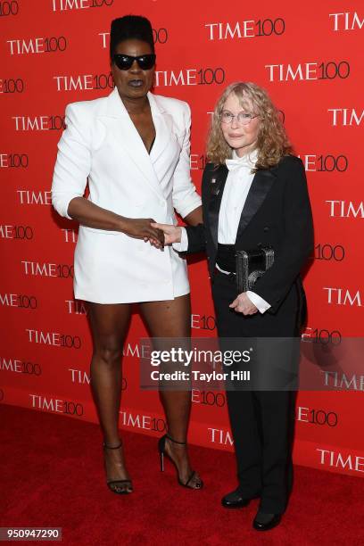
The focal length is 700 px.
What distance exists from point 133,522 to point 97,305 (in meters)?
0.86

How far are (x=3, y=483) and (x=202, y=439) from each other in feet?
3.17

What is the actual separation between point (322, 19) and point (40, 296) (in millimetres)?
1972

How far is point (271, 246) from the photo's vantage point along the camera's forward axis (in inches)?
94.0

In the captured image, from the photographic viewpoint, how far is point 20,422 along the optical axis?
3672 mm

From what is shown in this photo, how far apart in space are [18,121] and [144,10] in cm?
89

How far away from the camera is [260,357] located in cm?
249

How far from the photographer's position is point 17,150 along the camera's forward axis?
353 cm

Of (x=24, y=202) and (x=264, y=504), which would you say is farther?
(x=24, y=202)

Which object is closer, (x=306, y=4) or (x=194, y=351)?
(x=306, y=4)

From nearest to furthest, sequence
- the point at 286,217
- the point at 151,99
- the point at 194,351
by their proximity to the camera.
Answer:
1. the point at 286,217
2. the point at 151,99
3. the point at 194,351

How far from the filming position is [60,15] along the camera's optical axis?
10.7ft

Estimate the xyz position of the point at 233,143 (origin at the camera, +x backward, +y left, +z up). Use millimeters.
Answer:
(-2373, -175, 442)

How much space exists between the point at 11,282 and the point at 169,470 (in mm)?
1355

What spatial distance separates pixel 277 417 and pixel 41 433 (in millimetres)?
1495

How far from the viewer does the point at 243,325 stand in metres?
2.50

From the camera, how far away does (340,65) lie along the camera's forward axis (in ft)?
8.86

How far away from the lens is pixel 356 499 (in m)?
2.85

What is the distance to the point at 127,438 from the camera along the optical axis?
137 inches

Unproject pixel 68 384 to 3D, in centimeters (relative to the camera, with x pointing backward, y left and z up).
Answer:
(-373, 61, -60)

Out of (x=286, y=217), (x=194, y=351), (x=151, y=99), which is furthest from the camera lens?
(x=194, y=351)

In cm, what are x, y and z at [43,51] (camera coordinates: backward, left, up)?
(-333, 66, 106)

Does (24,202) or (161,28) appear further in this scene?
(24,202)
